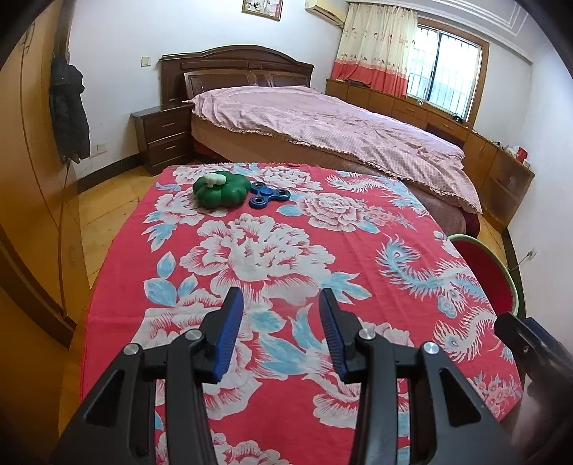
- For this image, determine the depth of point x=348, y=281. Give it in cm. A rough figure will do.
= 25
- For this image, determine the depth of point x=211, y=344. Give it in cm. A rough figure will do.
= 7
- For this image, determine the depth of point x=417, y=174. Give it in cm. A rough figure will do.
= 74
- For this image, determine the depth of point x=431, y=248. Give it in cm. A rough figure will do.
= 31
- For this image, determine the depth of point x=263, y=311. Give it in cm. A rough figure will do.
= 21
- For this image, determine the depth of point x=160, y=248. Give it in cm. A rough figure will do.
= 26
